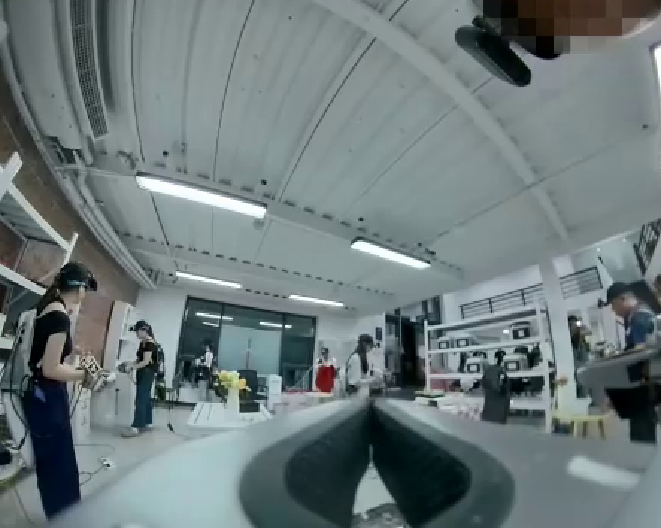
**Tell me if the spot at (387, 285) is nearer to the camera than 3 meters. Answer yes or no.**
No

**Tell me if the spot at (420, 293) is nearer to the camera than 6 meters. Answer yes or no.**
Yes

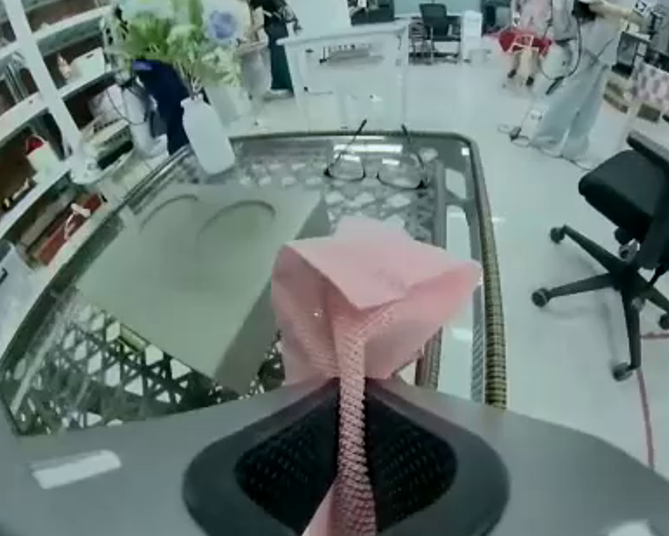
**Tell me if the spot at (551, 150) is nearer to the camera than 0.6 meters. Answer yes or no.**
No

**Tell me if the spot at (529, 294) is nearer to the camera than 0.4 meters. Answer yes or no.**
No

